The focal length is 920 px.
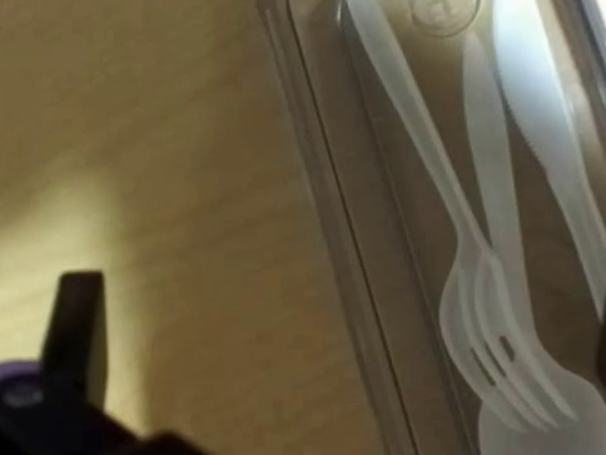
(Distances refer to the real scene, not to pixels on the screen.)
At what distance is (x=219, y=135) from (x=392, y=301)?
8.7 centimetres

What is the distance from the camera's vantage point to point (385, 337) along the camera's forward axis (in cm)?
29.6

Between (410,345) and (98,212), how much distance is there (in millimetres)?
132

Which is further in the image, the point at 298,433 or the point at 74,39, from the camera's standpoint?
the point at 74,39

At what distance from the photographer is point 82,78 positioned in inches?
14.00

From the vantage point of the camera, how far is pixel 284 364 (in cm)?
31.1

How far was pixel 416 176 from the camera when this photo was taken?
11.54 inches

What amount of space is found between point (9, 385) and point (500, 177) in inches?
7.75

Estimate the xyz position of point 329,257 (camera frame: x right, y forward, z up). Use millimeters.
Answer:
(8, 305, -10)

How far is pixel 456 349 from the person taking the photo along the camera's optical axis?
28.4 centimetres

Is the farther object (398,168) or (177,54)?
(177,54)

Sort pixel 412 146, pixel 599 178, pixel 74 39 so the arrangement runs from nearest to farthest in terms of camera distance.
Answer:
pixel 599 178 → pixel 412 146 → pixel 74 39

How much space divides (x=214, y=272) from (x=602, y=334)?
17.7 cm

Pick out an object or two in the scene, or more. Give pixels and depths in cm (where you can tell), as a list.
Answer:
- white plastic fork (416, 113): 29.3 cm
- clear plastic container (309, 95)
- white plastic knife (536, 70): 27.9 cm

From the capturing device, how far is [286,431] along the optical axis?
0.310m

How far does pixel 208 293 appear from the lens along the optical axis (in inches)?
12.81

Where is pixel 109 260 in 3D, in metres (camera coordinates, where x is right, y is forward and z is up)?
(-0.074, 0.345, -0.012)

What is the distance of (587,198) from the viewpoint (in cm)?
27.2
